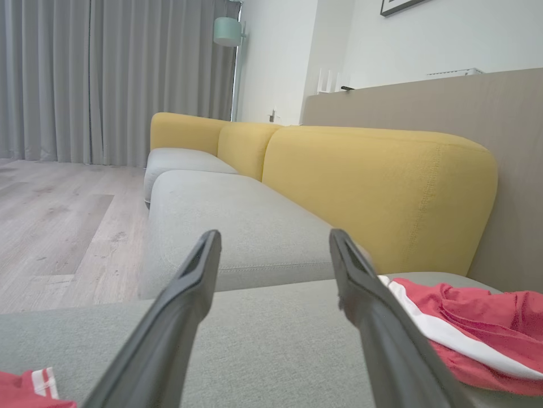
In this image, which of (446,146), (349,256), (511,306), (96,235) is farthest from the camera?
(96,235)

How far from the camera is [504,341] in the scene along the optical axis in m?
0.272

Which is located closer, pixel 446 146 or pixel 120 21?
pixel 446 146

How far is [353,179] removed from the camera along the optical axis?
0.902 m

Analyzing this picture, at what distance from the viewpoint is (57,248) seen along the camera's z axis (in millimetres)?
1170

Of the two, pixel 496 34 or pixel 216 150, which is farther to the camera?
pixel 216 150

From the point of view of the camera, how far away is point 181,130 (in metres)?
2.583

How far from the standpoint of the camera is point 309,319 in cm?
35.1

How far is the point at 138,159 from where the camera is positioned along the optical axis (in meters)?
3.230

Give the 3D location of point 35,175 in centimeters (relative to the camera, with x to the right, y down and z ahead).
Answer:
(-198.1, -24.1, 228.6)

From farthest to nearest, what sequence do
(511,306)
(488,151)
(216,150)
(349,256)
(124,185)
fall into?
1. (216,150)
2. (124,185)
3. (488,151)
4. (511,306)
5. (349,256)

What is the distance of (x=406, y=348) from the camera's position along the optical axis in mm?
60

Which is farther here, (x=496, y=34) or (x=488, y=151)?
(x=496, y=34)

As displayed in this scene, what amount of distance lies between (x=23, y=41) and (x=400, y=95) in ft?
11.040

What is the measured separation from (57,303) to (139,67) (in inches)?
114.64

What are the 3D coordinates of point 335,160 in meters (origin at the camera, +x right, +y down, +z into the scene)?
(0.233, -0.156, 1.008)

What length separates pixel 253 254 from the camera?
0.601 m

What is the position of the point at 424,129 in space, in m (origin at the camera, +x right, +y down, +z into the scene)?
(0.574, -0.279, 1.037)

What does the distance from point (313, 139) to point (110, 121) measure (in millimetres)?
2747

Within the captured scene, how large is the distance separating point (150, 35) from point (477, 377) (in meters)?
3.673

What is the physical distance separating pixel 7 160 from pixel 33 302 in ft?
8.799

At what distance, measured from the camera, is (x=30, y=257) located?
107.1 centimetres

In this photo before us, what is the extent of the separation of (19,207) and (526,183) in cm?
231.0
